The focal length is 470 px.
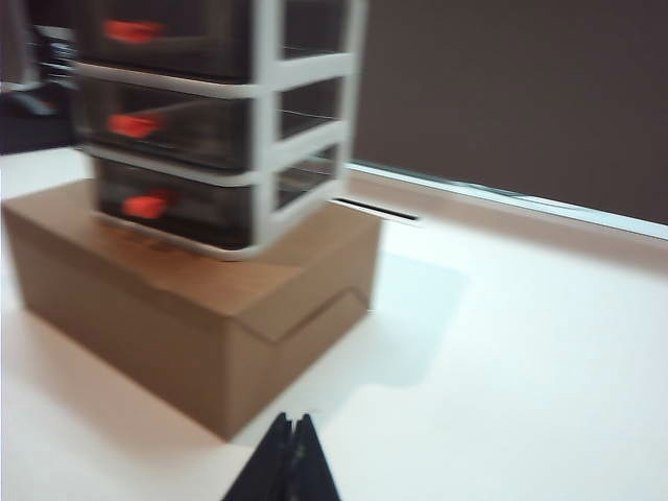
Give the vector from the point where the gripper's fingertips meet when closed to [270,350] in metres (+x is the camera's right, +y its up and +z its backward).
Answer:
(-0.034, -0.026, -0.199)

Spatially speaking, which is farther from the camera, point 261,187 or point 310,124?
point 310,124

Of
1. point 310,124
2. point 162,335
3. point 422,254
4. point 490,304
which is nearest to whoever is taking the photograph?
point 162,335

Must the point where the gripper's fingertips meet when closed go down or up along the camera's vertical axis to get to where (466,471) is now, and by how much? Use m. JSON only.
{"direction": "down", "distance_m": 0.093}

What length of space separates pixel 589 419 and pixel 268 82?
0.975 feet

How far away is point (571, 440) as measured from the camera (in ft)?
0.996

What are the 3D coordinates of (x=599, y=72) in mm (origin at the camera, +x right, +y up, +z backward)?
(290, 197, -532)

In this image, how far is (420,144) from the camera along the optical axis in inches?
26.32

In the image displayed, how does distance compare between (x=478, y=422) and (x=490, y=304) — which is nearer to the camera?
(x=478, y=422)

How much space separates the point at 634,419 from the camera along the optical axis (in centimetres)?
32.4

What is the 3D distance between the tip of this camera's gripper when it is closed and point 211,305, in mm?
174

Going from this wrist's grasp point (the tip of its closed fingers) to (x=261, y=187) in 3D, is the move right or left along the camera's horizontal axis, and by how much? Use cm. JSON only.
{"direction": "left", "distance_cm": 3.7}

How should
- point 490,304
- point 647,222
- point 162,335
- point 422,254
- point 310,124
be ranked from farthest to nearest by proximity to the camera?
point 647,222 > point 422,254 > point 490,304 > point 310,124 > point 162,335

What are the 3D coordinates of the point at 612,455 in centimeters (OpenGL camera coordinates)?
(16.9, -12.8, -29.6)

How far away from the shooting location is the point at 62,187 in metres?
0.380

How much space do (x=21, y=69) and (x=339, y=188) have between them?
99.5 centimetres

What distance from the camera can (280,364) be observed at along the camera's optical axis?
311 mm

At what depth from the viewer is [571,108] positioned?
1.839 ft

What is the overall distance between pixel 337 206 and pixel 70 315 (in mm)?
215

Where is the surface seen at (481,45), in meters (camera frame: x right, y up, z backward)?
(0.172, 0.247, -0.578)

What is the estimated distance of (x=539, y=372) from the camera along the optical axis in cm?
35.9

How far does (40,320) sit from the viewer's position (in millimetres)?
373

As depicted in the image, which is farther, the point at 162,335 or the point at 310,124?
the point at 310,124

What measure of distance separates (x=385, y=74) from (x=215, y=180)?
45.1 cm

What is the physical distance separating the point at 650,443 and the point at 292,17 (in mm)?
354

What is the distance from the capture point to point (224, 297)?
0.865 ft

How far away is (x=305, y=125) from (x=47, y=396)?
0.244 meters
